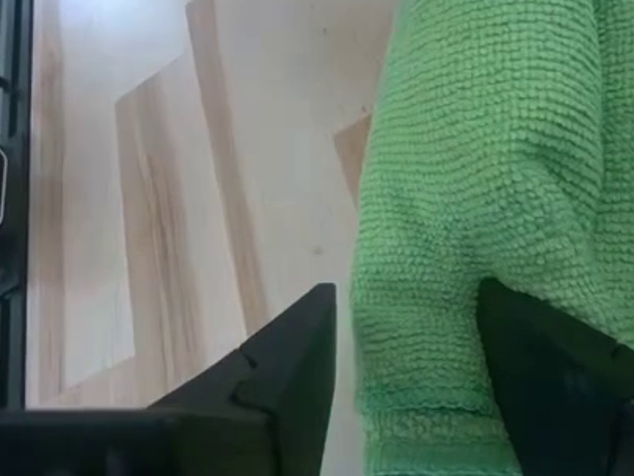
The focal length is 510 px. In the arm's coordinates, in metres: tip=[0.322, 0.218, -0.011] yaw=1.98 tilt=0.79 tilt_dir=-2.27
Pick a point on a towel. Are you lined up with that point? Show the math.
Towel: pixel (407, 399)
Spot straight below the gripper: (413, 300)
Gap right in the image ≈ -0.003 m
Gap up in the image ≈ -0.020 m
Image right, in the arm's axes = (cos(yaw), sin(yaw)) = (cos(1.98), sin(1.98)) = (-0.398, 0.917)
Image up, in the arm's axes = (-sin(yaw), cos(yaw)) = (-0.917, -0.398)
Move = gap right × image right + gap up × image up = -0.003 × (-0.398, 0.917) + (-0.020) × (-0.917, -0.398) = (0.020, 0.005) m
New position = tip + move = (0.322, 0.218) + (0.020, 0.005) = (0.342, 0.223) m
Length of the move = √(0.020² + 0.005²) = 0.021 m
Lined up (within 0.02 m)? 0.021 ≥ 0.02, so no
